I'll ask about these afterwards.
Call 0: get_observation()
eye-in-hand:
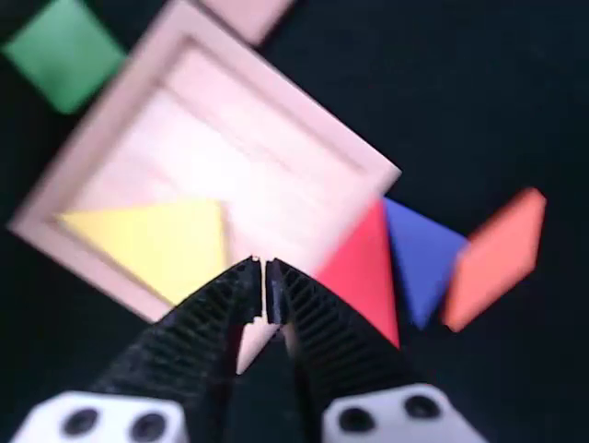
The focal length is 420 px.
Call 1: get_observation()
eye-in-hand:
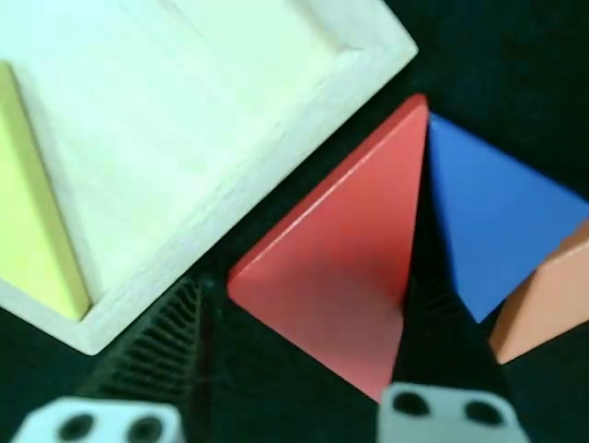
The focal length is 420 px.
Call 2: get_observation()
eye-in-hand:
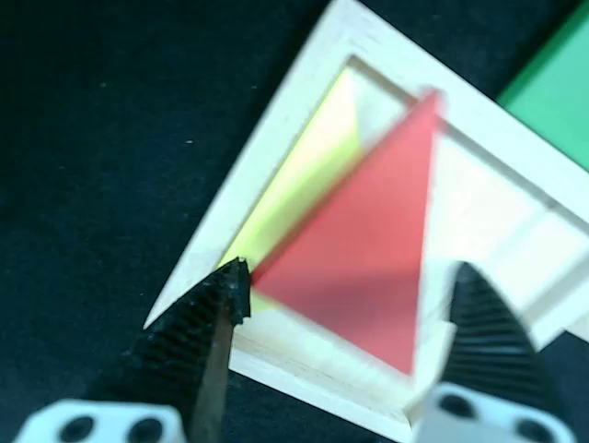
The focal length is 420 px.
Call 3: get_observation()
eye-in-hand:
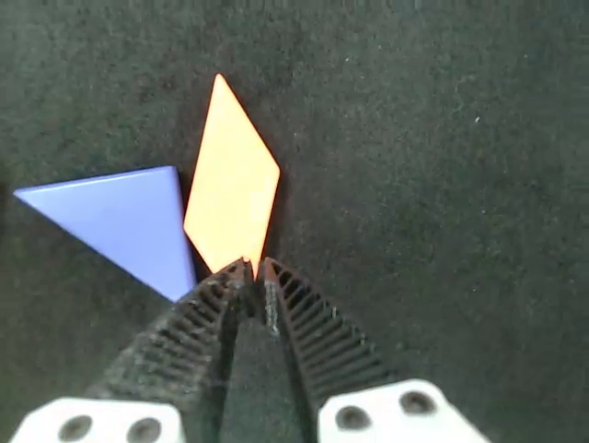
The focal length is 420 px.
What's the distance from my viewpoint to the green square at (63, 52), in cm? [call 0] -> 18.0 centimetres
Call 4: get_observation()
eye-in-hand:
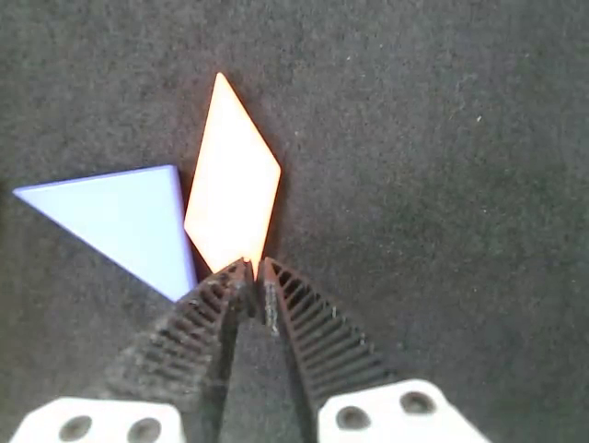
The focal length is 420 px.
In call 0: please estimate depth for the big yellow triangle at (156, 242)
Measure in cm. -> 19.3 centimetres
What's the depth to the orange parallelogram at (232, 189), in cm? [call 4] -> 13.3 centimetres
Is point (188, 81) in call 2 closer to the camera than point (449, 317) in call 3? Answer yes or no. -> Yes
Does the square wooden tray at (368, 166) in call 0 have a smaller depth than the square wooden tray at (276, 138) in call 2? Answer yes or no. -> No
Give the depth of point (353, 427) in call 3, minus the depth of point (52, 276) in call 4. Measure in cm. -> -6.2 centimetres
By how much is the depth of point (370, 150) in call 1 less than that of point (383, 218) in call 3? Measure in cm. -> 4.4 centimetres
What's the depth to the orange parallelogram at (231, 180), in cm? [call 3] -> 13.5 centimetres
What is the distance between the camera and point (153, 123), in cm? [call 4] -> 13.5 centimetres
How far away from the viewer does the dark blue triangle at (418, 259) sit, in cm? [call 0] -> 20.2 centimetres
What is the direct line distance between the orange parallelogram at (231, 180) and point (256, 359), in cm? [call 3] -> 6.2 centimetres
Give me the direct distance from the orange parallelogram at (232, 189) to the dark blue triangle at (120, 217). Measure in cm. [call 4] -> 3.6 centimetres
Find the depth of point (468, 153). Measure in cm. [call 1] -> 9.9 centimetres
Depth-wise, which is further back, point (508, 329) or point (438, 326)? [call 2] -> Point (438, 326)
